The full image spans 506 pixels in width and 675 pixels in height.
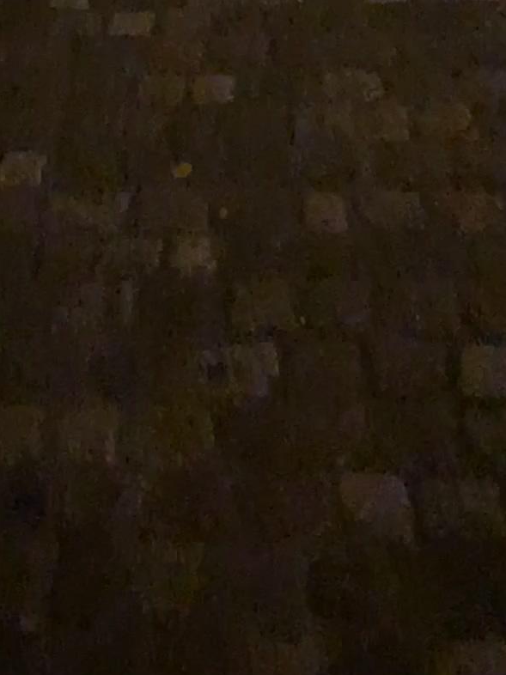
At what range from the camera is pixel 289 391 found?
168 cm

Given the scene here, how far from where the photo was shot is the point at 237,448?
1.62 m

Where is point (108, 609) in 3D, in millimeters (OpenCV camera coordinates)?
(-151, 280, 1467)

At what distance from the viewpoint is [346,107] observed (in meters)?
2.10

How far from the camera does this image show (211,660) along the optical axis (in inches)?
55.6

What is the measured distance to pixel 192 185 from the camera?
1.97 meters

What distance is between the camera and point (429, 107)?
2.09m

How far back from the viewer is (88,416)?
165cm

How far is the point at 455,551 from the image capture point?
151cm

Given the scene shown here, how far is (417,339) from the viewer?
1730mm
